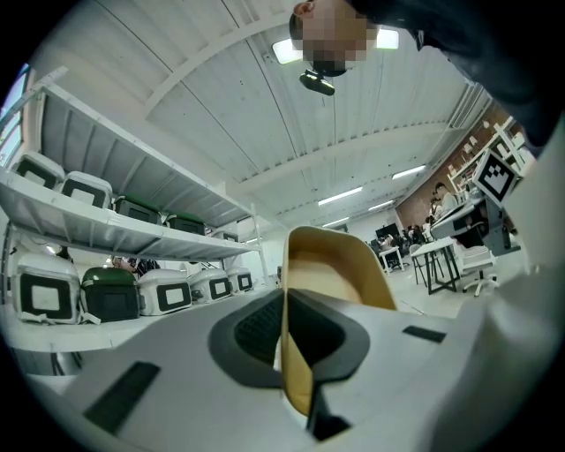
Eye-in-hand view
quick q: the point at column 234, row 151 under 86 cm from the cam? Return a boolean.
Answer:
False
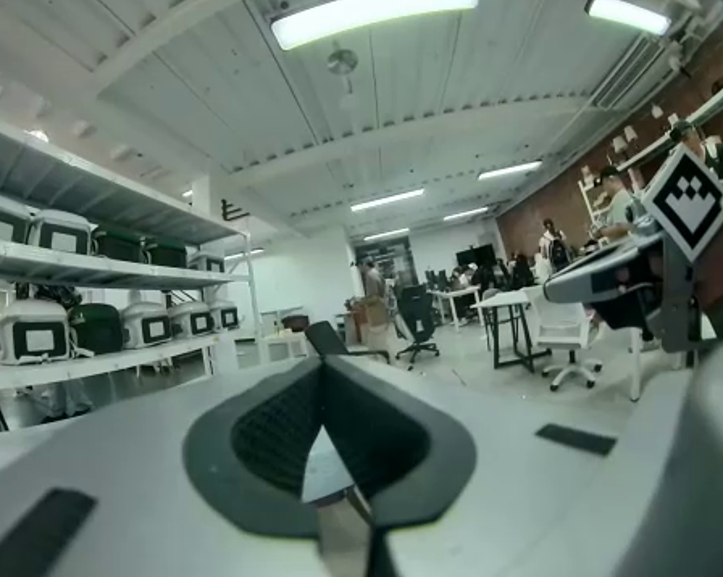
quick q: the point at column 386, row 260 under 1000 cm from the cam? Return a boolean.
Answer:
True
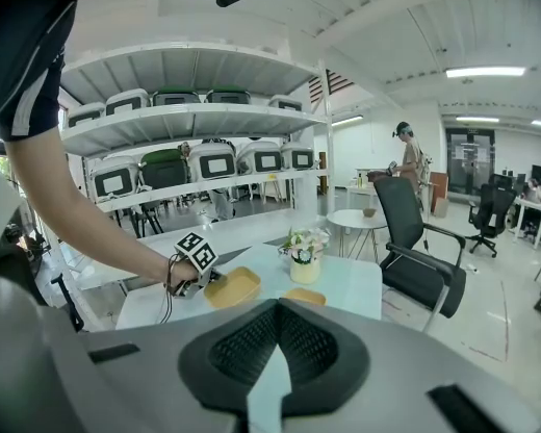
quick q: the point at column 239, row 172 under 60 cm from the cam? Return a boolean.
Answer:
False
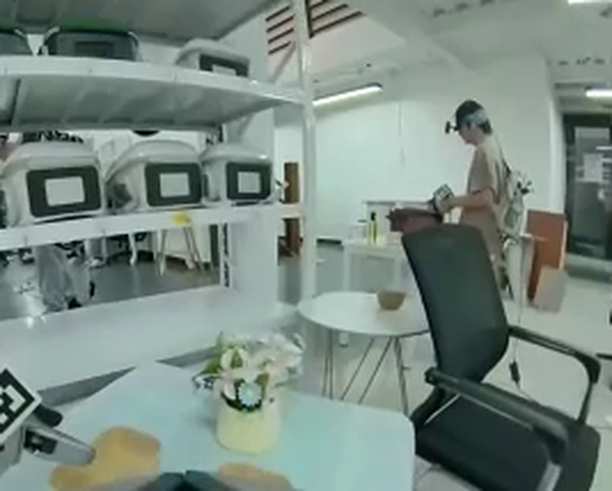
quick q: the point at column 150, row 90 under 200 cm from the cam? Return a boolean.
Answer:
True
